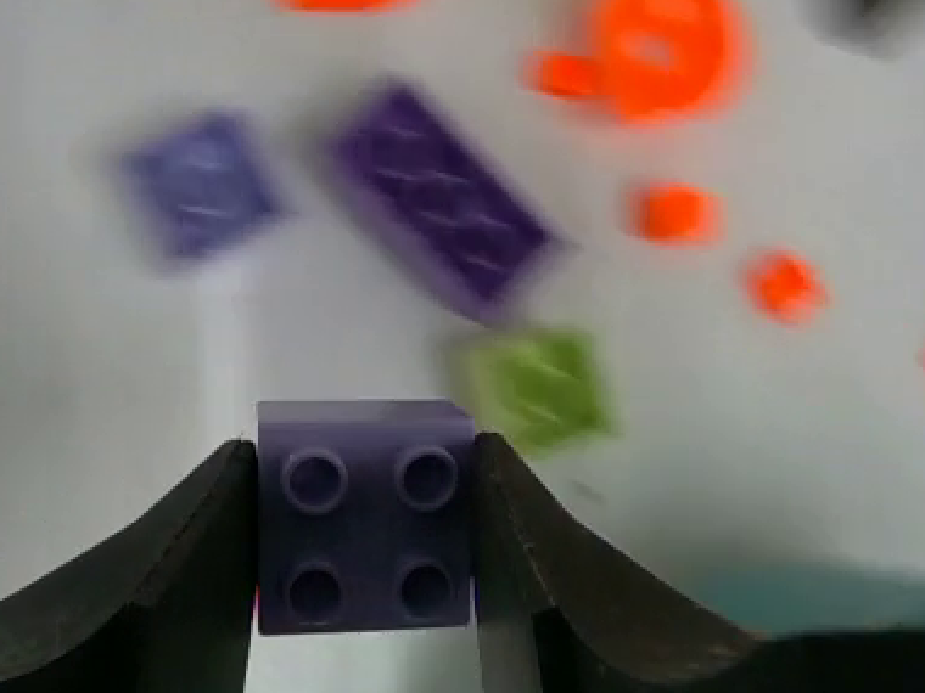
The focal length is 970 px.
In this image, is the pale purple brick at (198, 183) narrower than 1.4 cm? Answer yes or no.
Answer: No
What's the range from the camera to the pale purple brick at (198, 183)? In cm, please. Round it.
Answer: The range from the camera to the pale purple brick at (198, 183) is 23 cm.
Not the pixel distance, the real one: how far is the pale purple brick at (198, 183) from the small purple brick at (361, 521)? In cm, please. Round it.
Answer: A straight line from the pale purple brick at (198, 183) to the small purple brick at (361, 521) would be 12 cm long.
